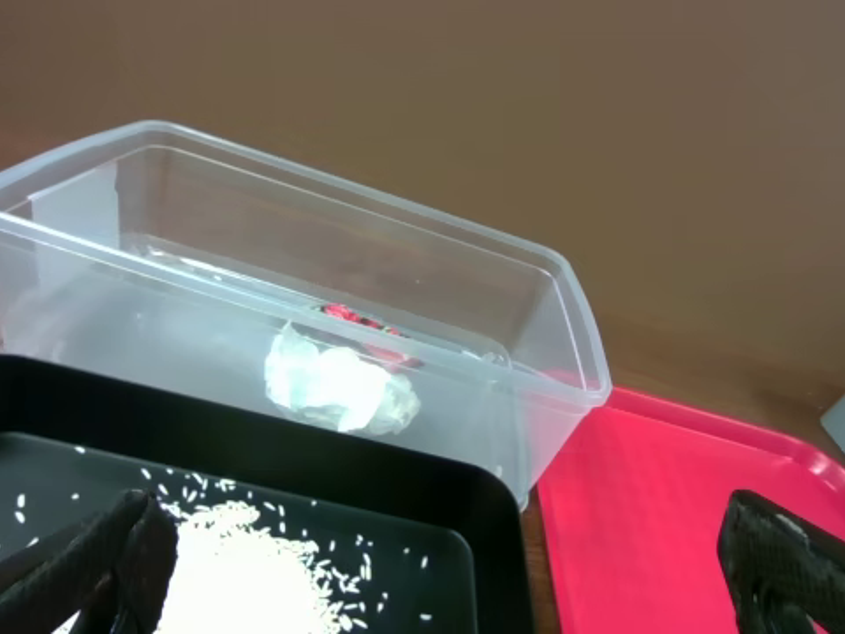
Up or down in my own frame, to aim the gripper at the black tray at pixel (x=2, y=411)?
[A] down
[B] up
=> [A] down
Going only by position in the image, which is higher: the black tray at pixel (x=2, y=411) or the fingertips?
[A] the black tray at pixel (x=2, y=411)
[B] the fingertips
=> [A] the black tray at pixel (x=2, y=411)
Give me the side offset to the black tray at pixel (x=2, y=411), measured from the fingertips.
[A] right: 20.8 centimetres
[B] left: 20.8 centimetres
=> [B] left: 20.8 centimetres
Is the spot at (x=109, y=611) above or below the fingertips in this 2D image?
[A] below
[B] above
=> [A] below
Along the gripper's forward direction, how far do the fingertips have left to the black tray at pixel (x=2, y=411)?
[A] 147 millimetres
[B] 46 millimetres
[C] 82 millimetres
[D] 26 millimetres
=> [A] 147 millimetres
